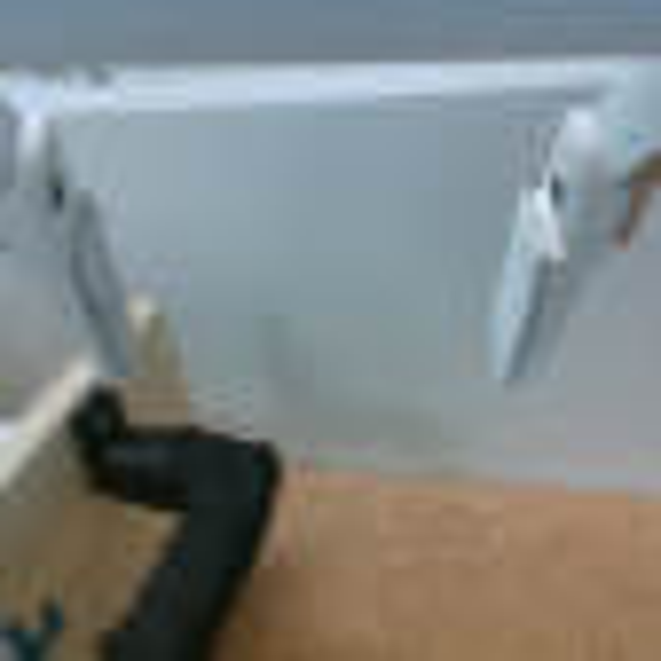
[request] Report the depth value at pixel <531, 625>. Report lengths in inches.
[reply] I'd estimate 16.7 inches.
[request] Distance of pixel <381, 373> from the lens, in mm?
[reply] It's roughly 496 millimeters from the lens.
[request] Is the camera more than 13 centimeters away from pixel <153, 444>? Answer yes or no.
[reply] yes
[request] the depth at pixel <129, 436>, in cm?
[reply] Depth: 32.7 centimeters.
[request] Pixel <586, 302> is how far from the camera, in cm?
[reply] It's about 43.6 centimeters away.
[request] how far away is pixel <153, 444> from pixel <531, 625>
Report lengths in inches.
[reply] They're about 8.8 inches apart.
